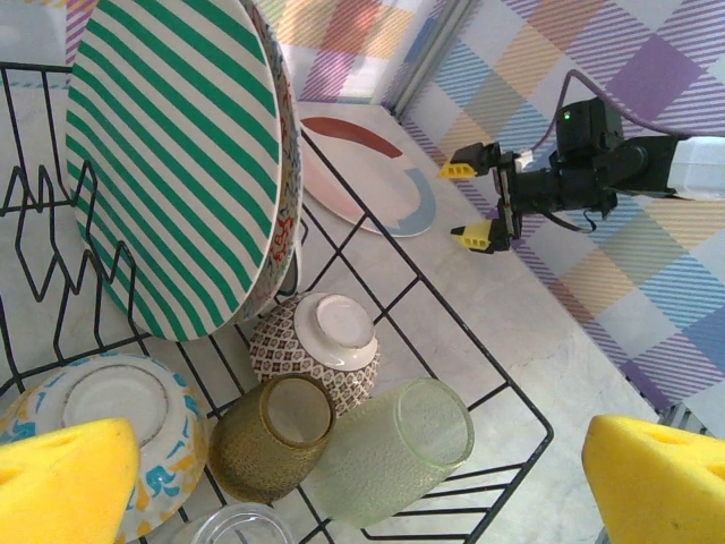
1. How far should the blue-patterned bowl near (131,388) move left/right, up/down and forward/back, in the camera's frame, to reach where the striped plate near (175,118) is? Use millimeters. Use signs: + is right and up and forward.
+12, +167, +31
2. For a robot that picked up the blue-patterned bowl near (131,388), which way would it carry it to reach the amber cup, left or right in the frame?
right
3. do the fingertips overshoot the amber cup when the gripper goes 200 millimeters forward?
Yep
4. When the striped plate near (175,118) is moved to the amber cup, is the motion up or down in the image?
down
